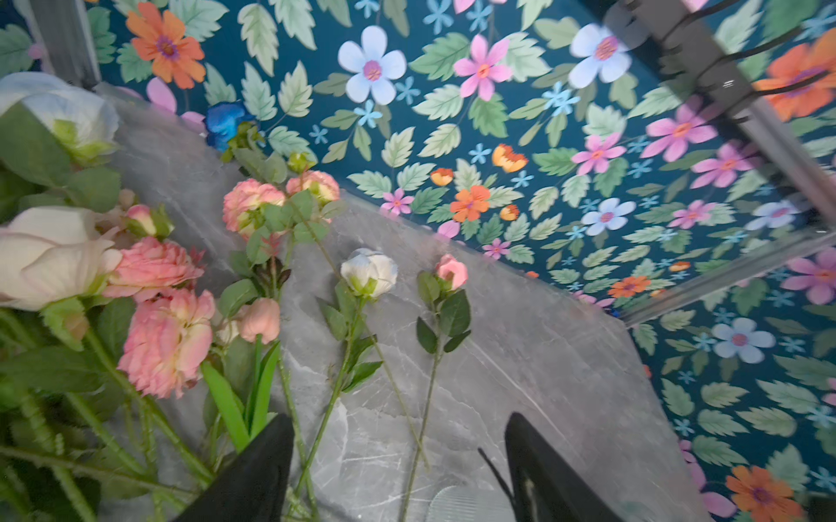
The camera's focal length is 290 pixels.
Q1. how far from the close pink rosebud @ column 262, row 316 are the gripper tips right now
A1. 22.3 cm

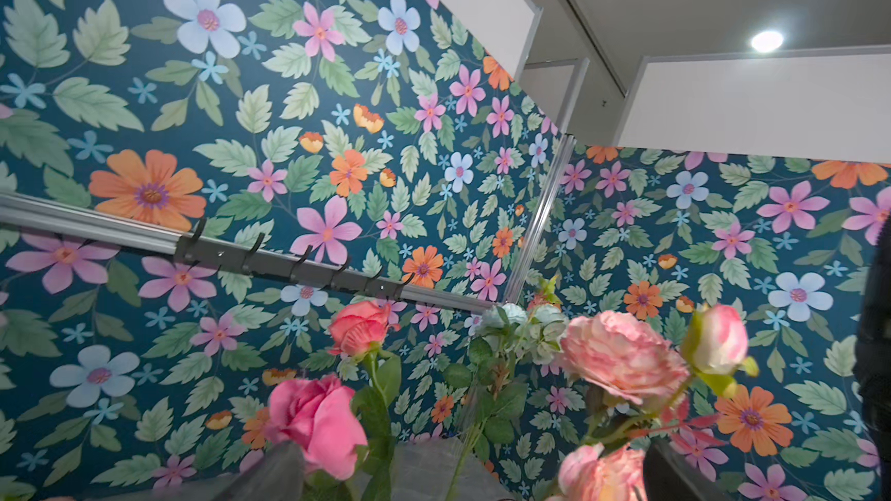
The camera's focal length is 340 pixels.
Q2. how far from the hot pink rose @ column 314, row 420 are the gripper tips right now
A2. 13.8 cm

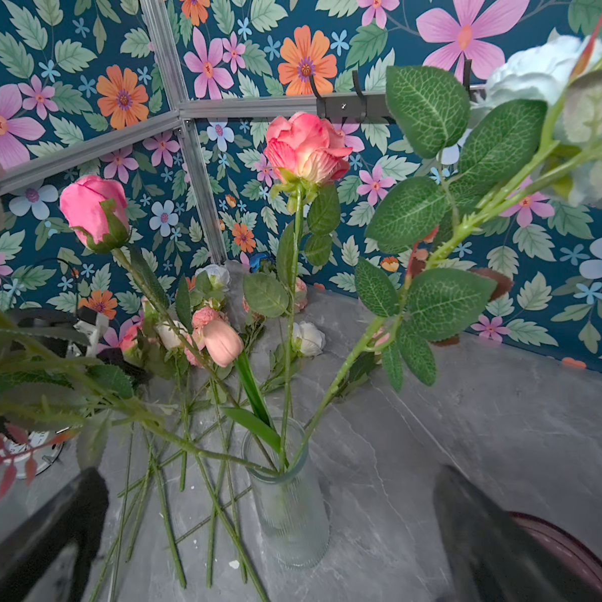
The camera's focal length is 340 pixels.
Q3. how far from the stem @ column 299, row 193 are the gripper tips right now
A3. 24.7 cm

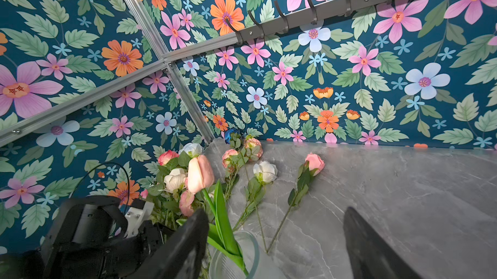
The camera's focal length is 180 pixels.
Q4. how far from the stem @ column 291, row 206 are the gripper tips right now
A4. 42.2 cm

